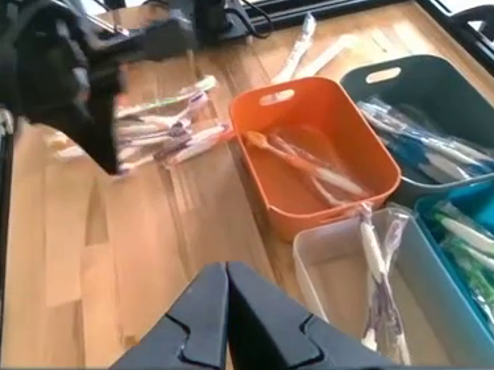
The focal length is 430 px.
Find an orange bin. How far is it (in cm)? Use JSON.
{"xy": [306, 105], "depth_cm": 57.9}
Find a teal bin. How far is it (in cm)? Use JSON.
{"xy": [476, 200], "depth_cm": 46.1}
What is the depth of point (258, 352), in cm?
7.3
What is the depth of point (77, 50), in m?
0.264
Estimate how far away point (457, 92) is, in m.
0.529
